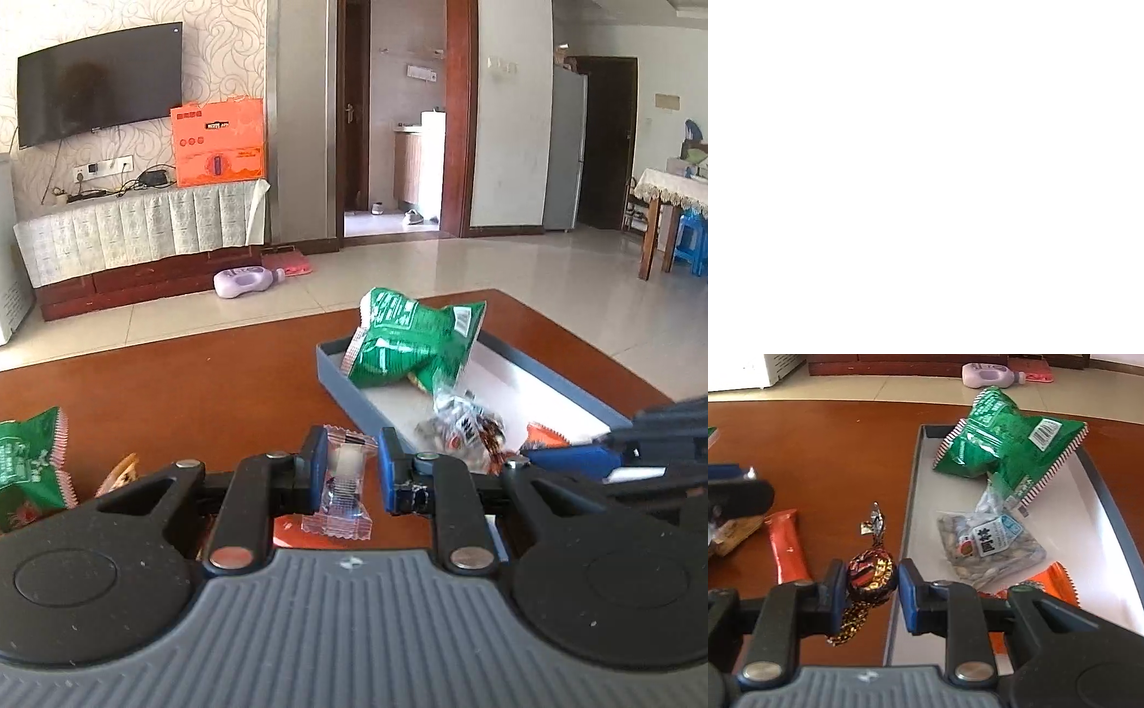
Q: checking depth order, the red bar at (788, 545) or the foil-wrapped chocolate at (870, 571) nearer the camera?
A: The foil-wrapped chocolate
Q: checking depth order, the spot at (721, 411) or the spot at (1117, 383) nearer the camera?
A: The spot at (721, 411)
Q: checking depth order, the spot at (924, 407) or the spot at (1122, 489) nearer the camera?
A: The spot at (1122, 489)
Q: checking depth order, the spot at (1078, 434) or the spot at (967, 377) nearer the camera?
A: The spot at (1078, 434)
